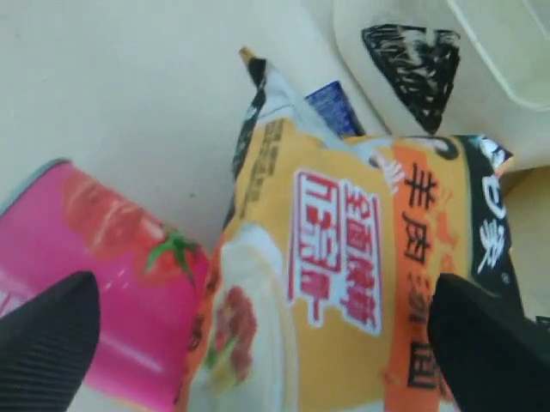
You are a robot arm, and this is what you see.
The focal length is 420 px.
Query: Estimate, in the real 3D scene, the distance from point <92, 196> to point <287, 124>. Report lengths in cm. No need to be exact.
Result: 8 centimeters
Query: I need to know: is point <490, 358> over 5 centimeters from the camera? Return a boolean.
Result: true
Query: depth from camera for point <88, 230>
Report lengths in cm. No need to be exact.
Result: 15 centimeters
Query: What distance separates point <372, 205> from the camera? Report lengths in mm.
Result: 134 millimeters
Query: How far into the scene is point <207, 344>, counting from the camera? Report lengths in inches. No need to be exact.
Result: 5 inches
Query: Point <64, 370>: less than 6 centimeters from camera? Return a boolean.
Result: false
